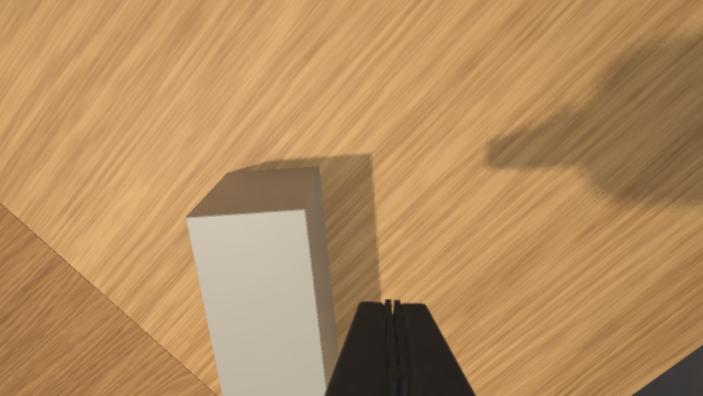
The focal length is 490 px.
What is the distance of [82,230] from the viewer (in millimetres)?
273

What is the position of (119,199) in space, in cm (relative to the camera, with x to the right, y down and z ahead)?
(-12.6, 0.1, 26.6)

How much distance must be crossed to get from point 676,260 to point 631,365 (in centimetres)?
7.1

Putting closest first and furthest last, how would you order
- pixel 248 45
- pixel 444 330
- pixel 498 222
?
pixel 248 45
pixel 498 222
pixel 444 330

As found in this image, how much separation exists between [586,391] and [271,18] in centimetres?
28.1

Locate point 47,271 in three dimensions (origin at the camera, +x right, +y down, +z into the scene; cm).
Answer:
(-17.4, 4.2, 28.1)

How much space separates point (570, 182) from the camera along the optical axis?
10.11 inches

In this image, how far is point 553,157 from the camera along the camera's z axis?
9.95 inches

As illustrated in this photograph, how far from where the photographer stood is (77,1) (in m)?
0.233

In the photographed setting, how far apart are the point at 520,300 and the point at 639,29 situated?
152mm

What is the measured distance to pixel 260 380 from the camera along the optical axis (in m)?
0.225

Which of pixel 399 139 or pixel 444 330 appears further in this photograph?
pixel 444 330

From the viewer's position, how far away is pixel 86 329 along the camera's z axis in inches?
11.57

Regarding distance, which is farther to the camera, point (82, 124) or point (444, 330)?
point (444, 330)

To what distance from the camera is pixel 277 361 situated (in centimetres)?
22.1

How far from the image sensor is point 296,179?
9.32 inches

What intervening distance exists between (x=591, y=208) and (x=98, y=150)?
263 mm
